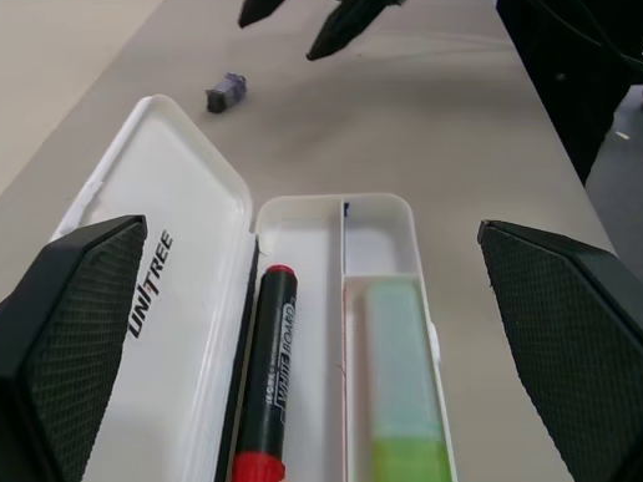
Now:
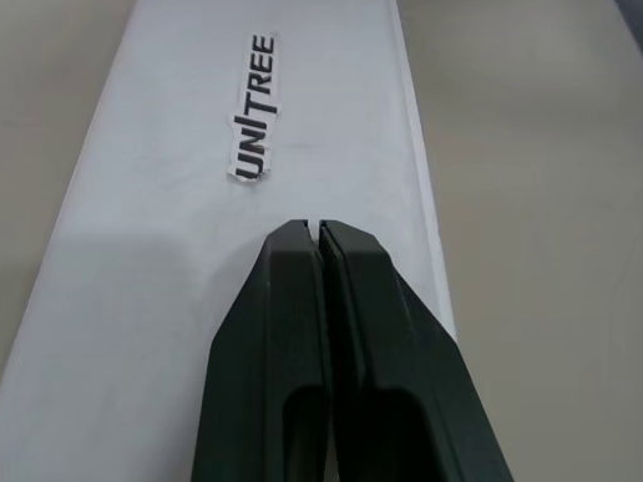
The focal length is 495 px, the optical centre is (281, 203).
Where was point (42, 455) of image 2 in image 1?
out of view
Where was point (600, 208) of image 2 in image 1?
hidden
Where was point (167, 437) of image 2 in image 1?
out of view
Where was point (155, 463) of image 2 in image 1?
out of view
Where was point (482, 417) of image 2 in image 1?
on the gripper
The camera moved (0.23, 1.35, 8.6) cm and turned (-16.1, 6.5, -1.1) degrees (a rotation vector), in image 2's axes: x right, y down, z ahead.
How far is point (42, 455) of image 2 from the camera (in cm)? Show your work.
Match in image 1: out of view, so can't triangulate
Depth by eye ≈ 8.1 cm
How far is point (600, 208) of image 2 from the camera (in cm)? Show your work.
Match in image 1: hidden, so can't triangulate
Depth by eye ≈ 13.9 cm
